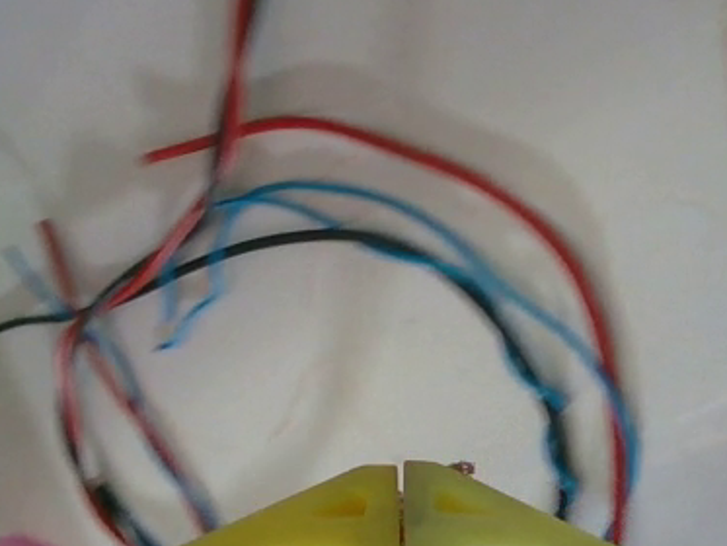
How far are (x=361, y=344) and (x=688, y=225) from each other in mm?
91

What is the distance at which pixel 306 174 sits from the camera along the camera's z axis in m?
0.19

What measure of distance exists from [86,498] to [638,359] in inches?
8.76

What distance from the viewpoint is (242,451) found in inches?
9.93

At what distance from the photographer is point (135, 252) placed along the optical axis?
23.9 centimetres

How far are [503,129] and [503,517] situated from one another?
0.10 m

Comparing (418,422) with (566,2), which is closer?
(566,2)

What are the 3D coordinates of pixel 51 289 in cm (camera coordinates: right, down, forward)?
(-10.8, 0.6, 26.9)

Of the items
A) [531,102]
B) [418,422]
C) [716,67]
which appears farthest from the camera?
[418,422]

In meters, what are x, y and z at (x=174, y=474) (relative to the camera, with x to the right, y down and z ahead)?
(-0.066, 0.070, 0.273)

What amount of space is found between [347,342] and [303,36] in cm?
8.1

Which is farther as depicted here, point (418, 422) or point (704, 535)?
point (418, 422)

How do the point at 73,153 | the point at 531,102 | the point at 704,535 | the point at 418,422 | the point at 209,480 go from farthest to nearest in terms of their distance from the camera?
the point at 209,480 > the point at 73,153 > the point at 418,422 > the point at 704,535 > the point at 531,102

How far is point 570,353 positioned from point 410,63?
0.248 ft

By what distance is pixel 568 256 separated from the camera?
0.17m

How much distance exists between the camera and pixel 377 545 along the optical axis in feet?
0.24

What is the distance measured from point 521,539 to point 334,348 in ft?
0.47

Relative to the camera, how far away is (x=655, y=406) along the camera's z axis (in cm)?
17.1

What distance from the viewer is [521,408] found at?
0.623 ft

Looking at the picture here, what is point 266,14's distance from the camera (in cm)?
18.1

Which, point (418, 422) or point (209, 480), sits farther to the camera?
point (209, 480)

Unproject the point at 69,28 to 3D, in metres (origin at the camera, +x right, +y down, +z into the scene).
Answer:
(-0.083, -0.069, 0.215)

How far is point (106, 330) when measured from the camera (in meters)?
0.26
